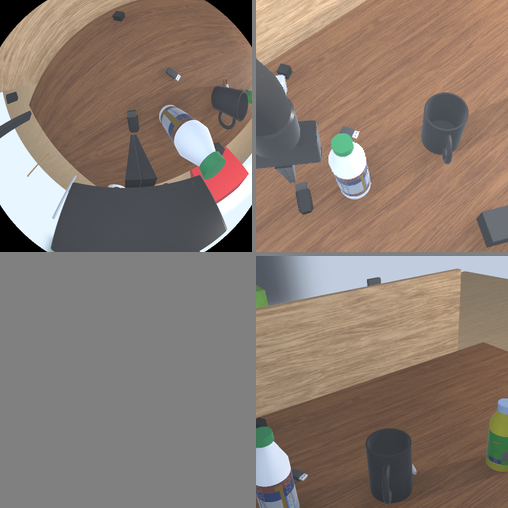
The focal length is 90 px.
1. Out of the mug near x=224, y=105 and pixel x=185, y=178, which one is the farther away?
Pixel x=185, y=178.
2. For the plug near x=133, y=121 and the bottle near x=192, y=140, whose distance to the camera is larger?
The plug.
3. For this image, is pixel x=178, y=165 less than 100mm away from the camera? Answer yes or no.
No.
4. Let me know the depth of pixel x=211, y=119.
Approximately 194mm.
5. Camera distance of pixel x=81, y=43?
Approximately 149mm.
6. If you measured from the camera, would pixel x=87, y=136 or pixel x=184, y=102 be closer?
Pixel x=184, y=102.
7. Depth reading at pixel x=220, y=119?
Approximately 159mm.
